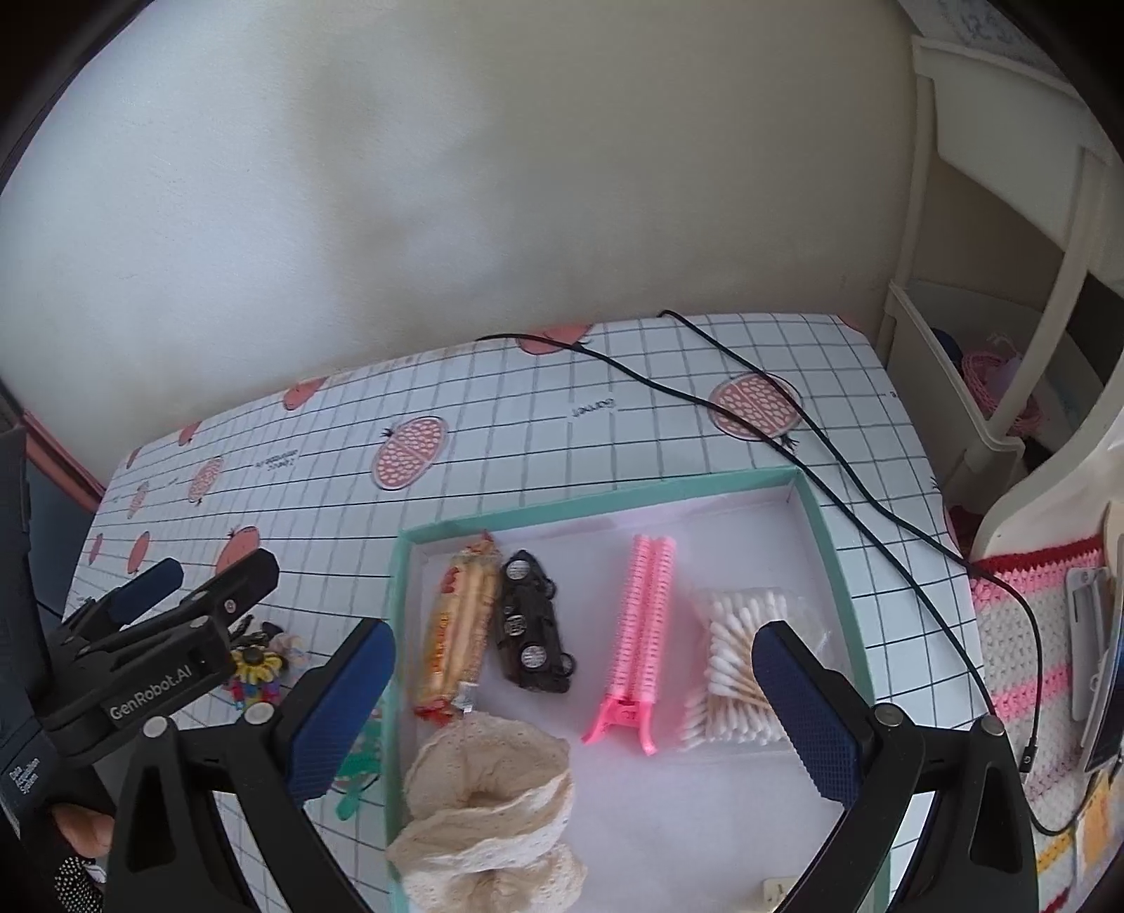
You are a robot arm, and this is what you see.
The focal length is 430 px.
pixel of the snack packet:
(457,629)
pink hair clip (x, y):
(636,633)
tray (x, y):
(827,558)
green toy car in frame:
Nope.
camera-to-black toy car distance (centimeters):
19.3
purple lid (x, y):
No purple lid in view.
